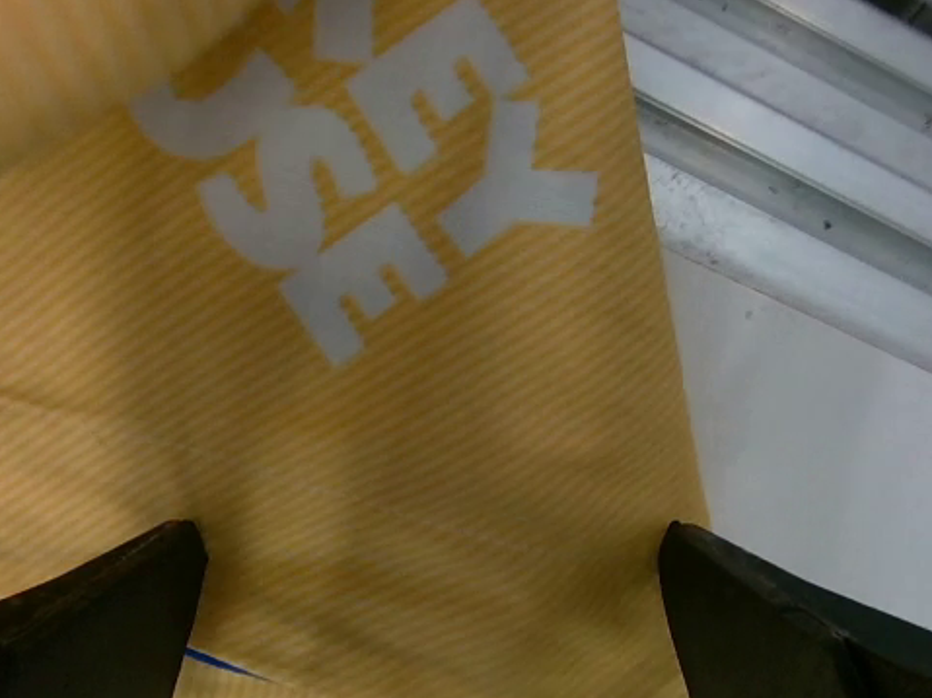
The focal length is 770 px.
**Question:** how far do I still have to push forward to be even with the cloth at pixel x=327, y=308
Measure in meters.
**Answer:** 0.026 m.

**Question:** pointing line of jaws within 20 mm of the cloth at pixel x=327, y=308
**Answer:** No.

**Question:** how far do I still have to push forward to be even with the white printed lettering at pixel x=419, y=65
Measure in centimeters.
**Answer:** 5.3 cm.

